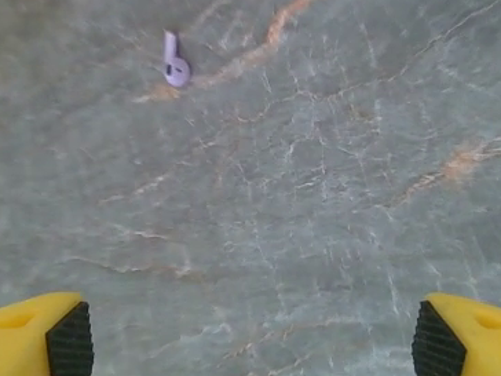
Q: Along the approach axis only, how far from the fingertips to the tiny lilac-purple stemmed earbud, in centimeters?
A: 21.6
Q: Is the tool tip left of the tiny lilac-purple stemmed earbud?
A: No.
